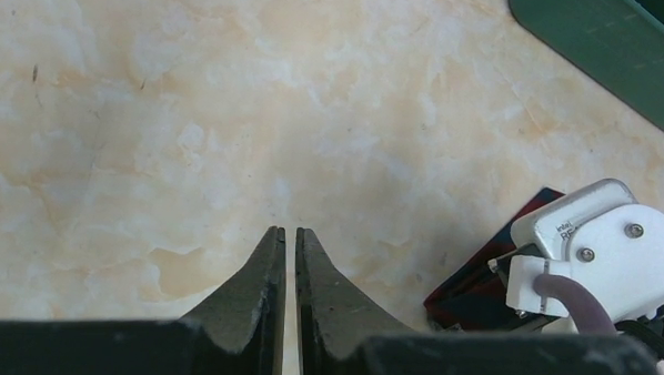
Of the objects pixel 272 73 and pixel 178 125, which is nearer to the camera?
pixel 178 125

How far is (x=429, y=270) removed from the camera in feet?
1.156

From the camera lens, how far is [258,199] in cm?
29.5

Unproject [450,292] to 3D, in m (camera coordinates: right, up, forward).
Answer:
(0.078, -0.070, 0.328)

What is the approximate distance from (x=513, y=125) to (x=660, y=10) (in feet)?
0.513

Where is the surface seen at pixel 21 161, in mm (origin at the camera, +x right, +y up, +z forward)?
(-162, 14, 235)

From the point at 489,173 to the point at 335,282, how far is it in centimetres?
31.3

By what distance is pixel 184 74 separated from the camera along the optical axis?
0.280m

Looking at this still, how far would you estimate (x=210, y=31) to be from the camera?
289mm

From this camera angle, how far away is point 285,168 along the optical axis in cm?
30.6

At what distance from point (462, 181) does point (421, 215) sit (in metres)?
0.048

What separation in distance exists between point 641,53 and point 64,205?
43.3 centimetres

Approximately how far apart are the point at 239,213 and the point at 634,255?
197 millimetres

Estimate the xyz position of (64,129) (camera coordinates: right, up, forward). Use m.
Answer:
(-0.145, 0.032, 0.246)

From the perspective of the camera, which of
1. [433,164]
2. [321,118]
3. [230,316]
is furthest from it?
[433,164]

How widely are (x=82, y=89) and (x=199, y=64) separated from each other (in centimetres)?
6.9

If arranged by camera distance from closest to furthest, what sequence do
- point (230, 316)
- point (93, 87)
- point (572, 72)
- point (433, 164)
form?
point (230, 316)
point (93, 87)
point (433, 164)
point (572, 72)

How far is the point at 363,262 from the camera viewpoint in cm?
32.7

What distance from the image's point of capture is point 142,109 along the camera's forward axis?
0.874ft

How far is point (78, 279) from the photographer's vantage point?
0.243m

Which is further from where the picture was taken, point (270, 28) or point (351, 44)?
point (351, 44)

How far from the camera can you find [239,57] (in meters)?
0.297

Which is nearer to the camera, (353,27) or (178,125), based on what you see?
(178,125)
